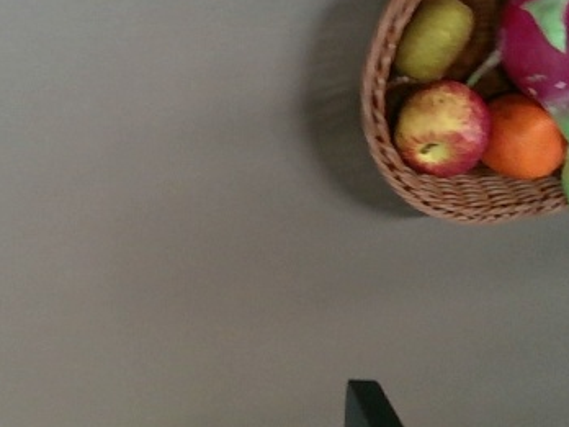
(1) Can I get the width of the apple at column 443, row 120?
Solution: 2.8 in
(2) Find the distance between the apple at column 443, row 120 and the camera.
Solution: 19.0 in
